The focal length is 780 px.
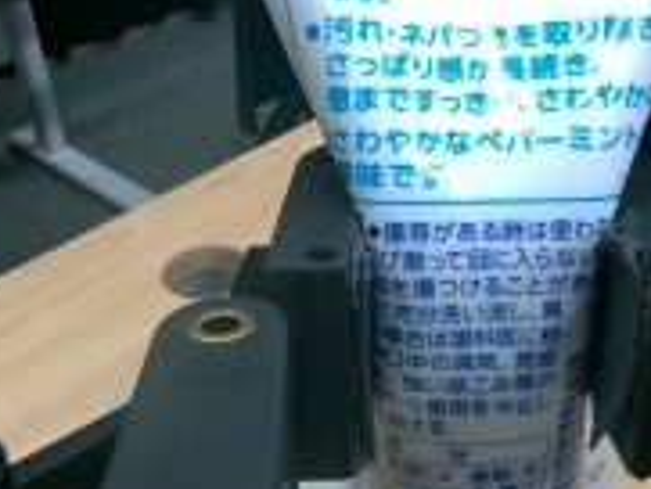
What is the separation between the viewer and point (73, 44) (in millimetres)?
2280

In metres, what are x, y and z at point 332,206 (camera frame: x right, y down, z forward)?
(0.001, -0.004, 0.093)

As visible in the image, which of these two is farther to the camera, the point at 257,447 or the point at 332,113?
the point at 332,113

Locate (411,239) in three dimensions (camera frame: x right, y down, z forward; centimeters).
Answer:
(1.0, -0.1, 8.8)

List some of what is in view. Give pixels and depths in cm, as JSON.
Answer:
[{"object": "white toothpaste tube", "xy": [483, 113], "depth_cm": 8.4}]

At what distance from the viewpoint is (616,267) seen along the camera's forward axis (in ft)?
0.281

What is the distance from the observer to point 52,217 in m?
1.642

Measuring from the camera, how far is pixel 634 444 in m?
0.085

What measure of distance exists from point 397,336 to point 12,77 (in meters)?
2.288

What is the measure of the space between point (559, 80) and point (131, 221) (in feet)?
1.446

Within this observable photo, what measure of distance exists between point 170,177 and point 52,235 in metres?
0.278

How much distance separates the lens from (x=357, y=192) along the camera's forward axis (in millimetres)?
89

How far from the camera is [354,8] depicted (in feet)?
0.272

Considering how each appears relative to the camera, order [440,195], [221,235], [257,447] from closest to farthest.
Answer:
[257,447] < [440,195] < [221,235]

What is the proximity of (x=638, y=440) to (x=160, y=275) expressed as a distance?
39.2 cm

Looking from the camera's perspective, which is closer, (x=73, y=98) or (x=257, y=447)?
(x=257, y=447)

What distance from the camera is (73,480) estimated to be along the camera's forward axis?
73mm

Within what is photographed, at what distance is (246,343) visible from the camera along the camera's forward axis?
0.075m
